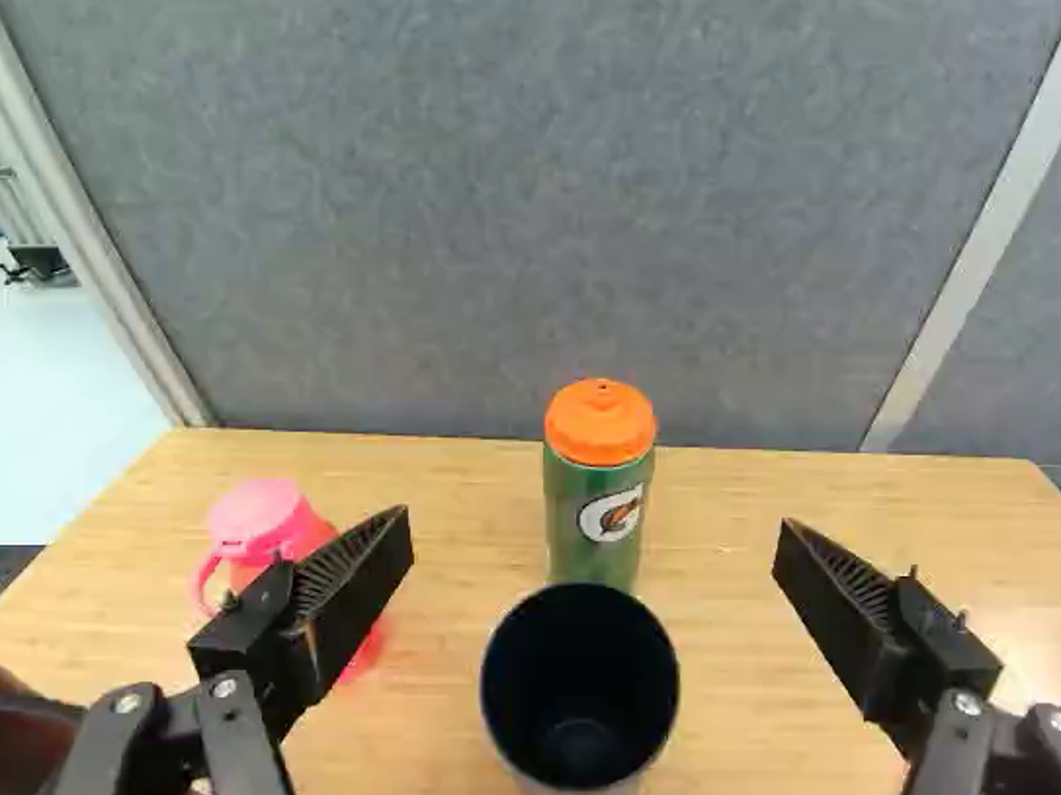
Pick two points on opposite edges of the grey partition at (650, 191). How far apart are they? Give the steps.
Actual size ~ 80.8 cm
Edge pixels: (90, 191), (985, 191)
Apparent size = 985 - 90 = 895 px
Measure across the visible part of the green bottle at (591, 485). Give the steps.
Actual size ~ 6.9 cm
Edge pixels: (544, 485), (649, 485)
Apparent size = 649 - 544 = 105 px
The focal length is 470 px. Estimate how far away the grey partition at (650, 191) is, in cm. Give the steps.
Depth = focal length * actual size / apparent size = 470 * 80.8 / 895 = 42.4 cm
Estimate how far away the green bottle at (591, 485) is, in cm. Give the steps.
Depth = focal length * actual size / apparent size = 470 * 6.9 / 105 = 30.9 cm
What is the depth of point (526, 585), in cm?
41.7
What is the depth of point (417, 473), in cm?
51.8
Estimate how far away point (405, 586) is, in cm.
41.3
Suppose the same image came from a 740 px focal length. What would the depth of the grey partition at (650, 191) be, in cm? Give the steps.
Depth = focal length * actual size / apparent size = 740 * 80.8 / 895 = 66.8 cm
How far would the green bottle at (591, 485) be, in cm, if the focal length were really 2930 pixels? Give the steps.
Depth = focal length * actual size / apparent size = 2930 * 6.9 / 105 = 192.5 cm
